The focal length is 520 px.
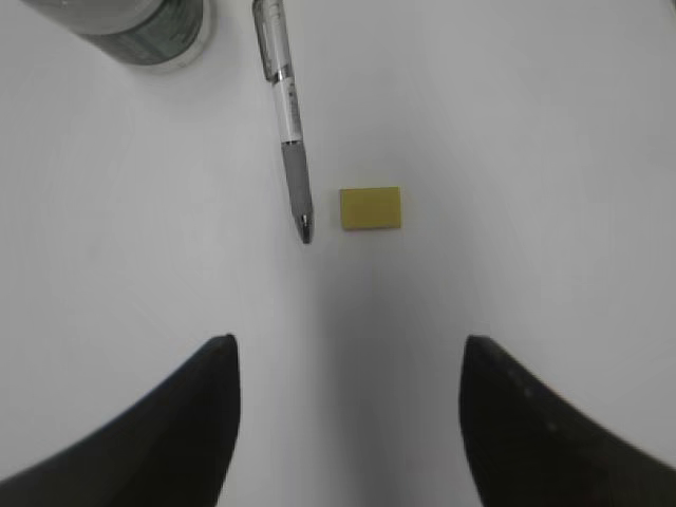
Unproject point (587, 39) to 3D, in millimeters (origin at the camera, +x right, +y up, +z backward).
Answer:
(135, 106, -284)

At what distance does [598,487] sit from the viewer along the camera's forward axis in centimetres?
6.4

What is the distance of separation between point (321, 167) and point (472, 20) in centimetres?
11.3

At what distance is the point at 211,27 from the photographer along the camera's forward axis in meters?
0.28

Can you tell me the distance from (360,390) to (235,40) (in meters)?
0.20

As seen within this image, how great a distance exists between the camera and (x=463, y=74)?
0.925ft

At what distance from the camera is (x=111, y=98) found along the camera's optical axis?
0.901 ft

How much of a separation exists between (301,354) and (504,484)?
202 mm

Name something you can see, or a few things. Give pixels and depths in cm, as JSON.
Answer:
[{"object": "pen", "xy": [287, 117], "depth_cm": 27.1}, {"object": "eraser", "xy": [370, 207], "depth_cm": 27.4}]

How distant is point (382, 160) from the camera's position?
0.928 feet

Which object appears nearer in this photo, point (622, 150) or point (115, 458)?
point (115, 458)

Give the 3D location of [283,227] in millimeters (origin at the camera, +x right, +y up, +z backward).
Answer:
(-30, 4, -283)

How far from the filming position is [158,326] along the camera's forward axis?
0.932 feet

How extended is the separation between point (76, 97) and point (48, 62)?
23 mm

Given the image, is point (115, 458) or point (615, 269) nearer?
point (115, 458)

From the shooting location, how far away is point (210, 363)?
0.332ft

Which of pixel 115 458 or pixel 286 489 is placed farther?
pixel 286 489

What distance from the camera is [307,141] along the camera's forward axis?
0.920 ft
